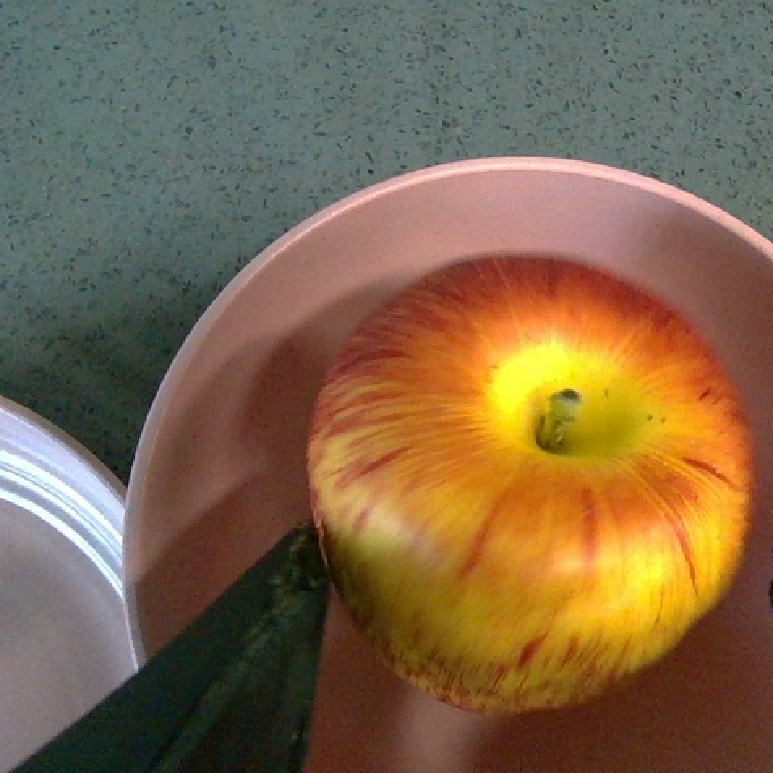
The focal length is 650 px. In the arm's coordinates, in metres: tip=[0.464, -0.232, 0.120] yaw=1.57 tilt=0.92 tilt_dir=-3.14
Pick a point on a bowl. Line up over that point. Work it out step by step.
Bowl: pixel (217, 467)
Spot straight below the gripper: (534, 529)
Gap right in the image ~ -0.056 m
Gap up in the image ~ 0.012 m
Image right, in the arm's axes = (cos(yaw), sin(yaw)) = (cos(1.57), sin(1.57)) = (0.001, 1.000)
Image up, in the arm's axes = (-sin(yaw), cos(yaw)) = (-1.000, 0.001)
Move = gap right * image right + gap up * image up = -0.056 * (0.001, 1.000) + 0.012 * (-1.000, 0.001) = (-0.012, -0.056) m
Target = tip + move = (0.464, -0.232) + (-0.012, -0.056) = (0.452, -0.288) m
Length of the move = sqrt((-0.012)**2 + (-0.056)**2) = 0.057 m
Lined up before moving (within 0.02 m)? 0.057 >= 0.02, so no
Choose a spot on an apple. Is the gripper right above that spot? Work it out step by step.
Apple: pixel (532, 480)
Spot straight below the gripper: (534, 529)
Gap right in the image ~ -0.002 m
Gap up in the image ~ 0.003 m
Image right, in the arm's axes = (cos(yaw), sin(yaw)) = (cos(1.57), sin(1.57)) = (0.001, 1.000)
Image up, in the arm's axes = (-sin(yaw), cos(yaw)) = (-1.000, 0.001)
Move = gap right * image right + gap up * image up = -0.002 * (0.001, 1.000) + 0.003 * (-1.000, 0.001) = (-0.003, -0.002) m
Target = tip + move = (0.464, -0.232) + (-0.003, -0.002) = (0.461, -0.234) m
Length of the move = sqrt((-0.003)**2 + (-0.002)**2) = 0.004 m
Lined up (within 0.02 m)? 0.004 < 0.02, so yes
